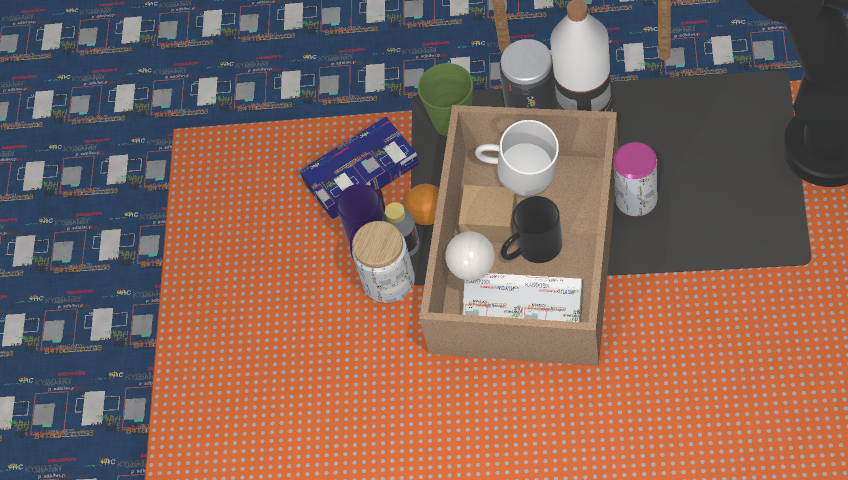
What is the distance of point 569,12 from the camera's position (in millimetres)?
2458

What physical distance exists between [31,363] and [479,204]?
1512 millimetres

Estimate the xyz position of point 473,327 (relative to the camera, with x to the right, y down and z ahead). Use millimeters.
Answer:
(73, 129, 2455)

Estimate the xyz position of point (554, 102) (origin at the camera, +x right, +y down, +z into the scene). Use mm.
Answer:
(212, -223, 2700)

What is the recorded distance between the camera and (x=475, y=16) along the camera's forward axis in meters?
4.043

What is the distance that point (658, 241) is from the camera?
2603 mm

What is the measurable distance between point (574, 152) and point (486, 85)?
1.276 m

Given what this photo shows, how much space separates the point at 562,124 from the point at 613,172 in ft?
0.368

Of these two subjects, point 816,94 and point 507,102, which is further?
point 507,102

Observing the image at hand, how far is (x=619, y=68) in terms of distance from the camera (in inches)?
154.07

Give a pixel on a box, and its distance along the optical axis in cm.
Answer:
[488, 212], 260.0 cm

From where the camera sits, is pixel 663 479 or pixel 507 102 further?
pixel 507 102

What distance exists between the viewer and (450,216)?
8.558 feet

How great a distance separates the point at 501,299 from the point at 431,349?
13.3 cm

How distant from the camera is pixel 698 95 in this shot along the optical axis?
272.7 cm

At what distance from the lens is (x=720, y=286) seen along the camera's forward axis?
2.552m

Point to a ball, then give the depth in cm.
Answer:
(469, 255), 246.9 cm

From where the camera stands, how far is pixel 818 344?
8.148 ft

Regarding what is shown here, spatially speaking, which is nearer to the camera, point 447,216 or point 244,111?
point 447,216
